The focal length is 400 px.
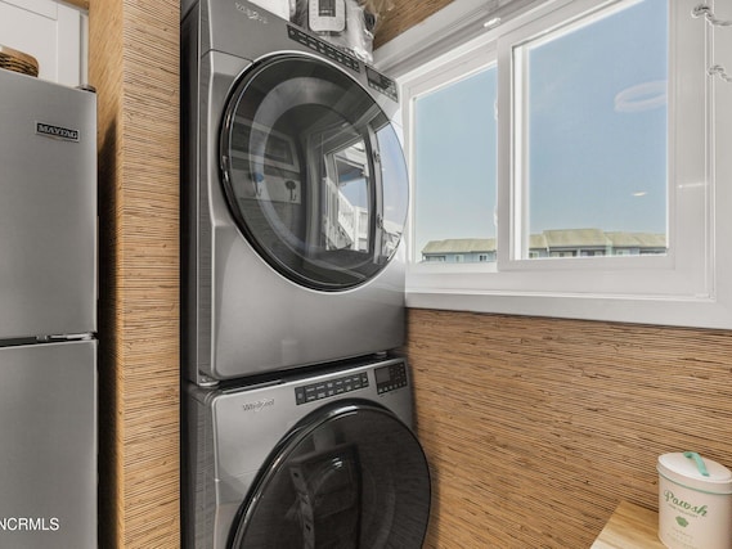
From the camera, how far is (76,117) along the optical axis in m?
0.82

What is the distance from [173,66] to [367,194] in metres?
0.58

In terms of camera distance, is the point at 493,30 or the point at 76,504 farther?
the point at 493,30

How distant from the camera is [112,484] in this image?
0.92 m

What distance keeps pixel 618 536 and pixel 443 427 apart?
0.57 meters

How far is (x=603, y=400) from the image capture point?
978 mm

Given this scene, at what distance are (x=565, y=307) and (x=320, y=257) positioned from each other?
0.64 m

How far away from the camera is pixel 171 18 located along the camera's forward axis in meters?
0.91

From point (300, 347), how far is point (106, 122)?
2.49 ft

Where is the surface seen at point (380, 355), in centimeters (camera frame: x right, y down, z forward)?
(5, 27, 133)

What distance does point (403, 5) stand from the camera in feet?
4.95

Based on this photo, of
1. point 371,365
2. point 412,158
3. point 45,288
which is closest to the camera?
point 45,288

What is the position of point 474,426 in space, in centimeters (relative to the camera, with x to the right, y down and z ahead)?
(33, 47, 123)

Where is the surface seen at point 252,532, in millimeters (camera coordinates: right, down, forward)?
(-248, 564, 859)

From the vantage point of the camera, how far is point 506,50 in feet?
4.27

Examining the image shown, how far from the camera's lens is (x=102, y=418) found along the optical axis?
1.00 m

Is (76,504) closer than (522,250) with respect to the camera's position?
Yes

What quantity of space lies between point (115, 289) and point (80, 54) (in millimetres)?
1162

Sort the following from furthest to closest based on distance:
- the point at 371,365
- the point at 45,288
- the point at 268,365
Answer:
the point at 371,365 → the point at 268,365 → the point at 45,288

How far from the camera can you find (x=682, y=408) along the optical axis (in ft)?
2.87

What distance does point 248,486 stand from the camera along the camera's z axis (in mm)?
867

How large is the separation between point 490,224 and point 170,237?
103 centimetres
